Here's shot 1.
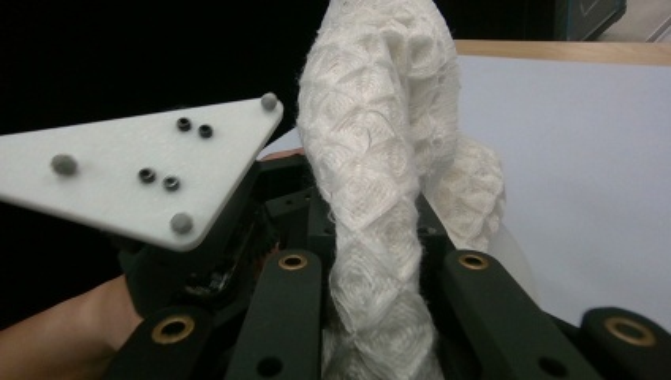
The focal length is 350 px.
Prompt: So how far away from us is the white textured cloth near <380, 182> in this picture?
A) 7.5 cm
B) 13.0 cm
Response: A) 7.5 cm

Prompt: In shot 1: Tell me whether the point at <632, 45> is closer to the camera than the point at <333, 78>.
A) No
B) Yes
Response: A) No

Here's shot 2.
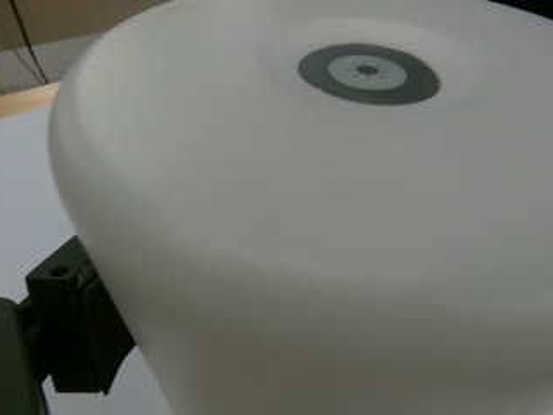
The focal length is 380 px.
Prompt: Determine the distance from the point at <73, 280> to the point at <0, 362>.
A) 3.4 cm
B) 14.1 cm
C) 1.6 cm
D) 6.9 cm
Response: C) 1.6 cm

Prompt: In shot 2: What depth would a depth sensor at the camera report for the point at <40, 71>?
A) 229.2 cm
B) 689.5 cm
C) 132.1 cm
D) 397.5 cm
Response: C) 132.1 cm

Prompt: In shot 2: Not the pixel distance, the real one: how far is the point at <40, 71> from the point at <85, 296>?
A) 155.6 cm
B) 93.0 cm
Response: A) 155.6 cm

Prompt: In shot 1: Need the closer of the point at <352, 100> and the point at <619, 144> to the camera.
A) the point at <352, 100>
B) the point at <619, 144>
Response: A) the point at <352, 100>

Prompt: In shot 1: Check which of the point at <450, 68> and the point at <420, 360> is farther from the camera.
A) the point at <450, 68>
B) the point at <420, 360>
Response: A) the point at <450, 68>

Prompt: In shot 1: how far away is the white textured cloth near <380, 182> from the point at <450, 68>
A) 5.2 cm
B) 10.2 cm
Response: A) 5.2 cm

